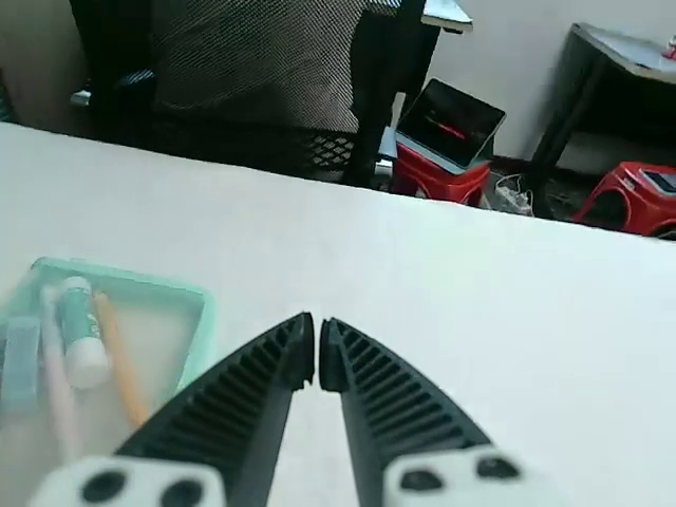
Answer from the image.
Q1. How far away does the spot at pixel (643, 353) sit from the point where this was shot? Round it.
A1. Depth: 41 centimeters.

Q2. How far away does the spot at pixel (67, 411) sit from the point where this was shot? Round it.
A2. Depth: 27 centimeters.

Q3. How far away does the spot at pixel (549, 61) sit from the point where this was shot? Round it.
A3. Depth: 185 centimeters.

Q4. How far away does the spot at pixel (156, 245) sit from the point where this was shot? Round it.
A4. Depth: 39 centimeters.

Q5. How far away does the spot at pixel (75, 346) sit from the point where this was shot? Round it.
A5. Depth: 29 centimeters.

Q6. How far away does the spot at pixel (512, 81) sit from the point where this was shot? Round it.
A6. Depth: 190 centimeters.

